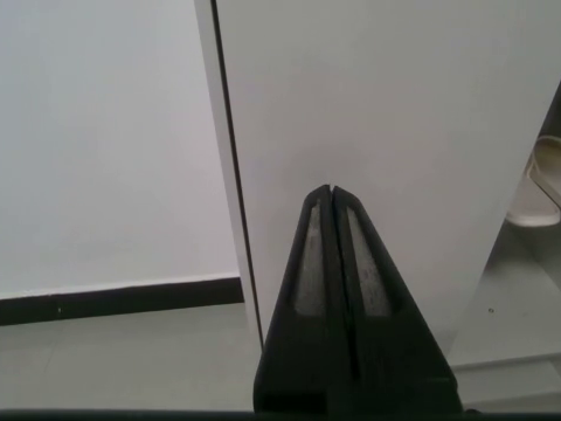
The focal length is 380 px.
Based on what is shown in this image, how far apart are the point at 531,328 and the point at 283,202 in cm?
44.4

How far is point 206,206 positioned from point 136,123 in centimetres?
15.5

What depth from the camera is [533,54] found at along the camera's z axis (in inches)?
8.86

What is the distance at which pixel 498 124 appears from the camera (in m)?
0.253

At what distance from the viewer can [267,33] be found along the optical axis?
0.202 metres

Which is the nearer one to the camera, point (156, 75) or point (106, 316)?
point (156, 75)

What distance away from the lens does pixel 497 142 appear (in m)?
0.261

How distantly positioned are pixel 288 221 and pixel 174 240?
387 mm

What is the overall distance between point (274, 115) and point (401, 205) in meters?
0.123

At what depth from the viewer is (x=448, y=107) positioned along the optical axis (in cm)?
24.0

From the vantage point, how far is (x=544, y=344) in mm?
485

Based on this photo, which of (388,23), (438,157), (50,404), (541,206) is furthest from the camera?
(50,404)

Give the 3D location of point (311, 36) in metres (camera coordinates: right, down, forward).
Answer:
(0.017, -0.093, 0.205)

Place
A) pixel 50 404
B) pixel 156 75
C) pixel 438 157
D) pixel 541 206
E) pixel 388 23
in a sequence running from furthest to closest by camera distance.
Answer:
pixel 50 404, pixel 156 75, pixel 541 206, pixel 438 157, pixel 388 23

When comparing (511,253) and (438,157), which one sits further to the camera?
(511,253)

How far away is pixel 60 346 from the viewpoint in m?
0.670

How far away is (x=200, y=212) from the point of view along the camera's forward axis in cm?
59.5

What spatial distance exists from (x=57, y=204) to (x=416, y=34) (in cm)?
54.2

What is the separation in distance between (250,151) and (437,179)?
0.453 ft

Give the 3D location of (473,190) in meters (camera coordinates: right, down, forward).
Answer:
(0.148, -0.016, 0.286)

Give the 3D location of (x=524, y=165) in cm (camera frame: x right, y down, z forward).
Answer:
(18.2, -3.4, 27.6)

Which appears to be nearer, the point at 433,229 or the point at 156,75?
the point at 433,229

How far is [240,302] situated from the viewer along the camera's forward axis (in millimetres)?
710
